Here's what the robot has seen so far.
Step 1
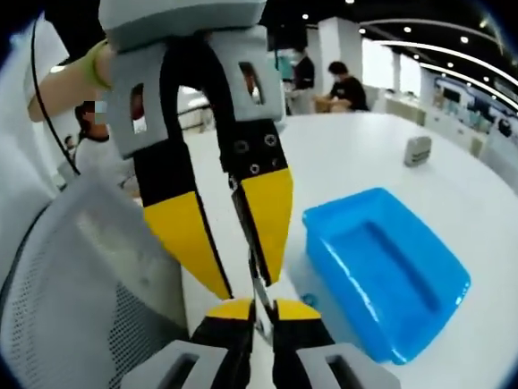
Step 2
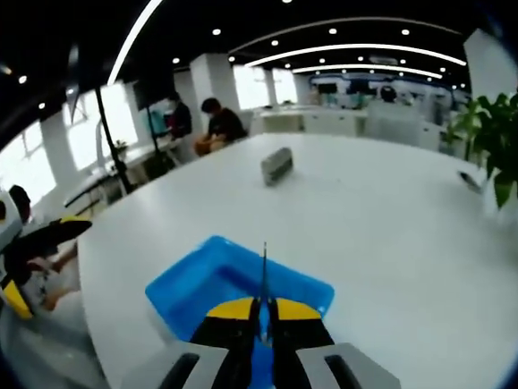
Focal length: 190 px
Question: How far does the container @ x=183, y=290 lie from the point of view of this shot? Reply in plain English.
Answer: The depth is 206 mm.

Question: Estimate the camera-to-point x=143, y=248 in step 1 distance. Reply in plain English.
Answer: Point x=143, y=248 in step 1 sits about 200 mm away.

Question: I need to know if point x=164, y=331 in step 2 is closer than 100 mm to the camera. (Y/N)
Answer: N

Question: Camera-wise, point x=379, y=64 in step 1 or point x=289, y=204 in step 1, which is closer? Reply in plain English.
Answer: Point x=289, y=204 in step 1 is closer to the camera.

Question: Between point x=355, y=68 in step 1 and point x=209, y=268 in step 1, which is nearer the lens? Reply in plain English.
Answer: Point x=209, y=268 in step 1.

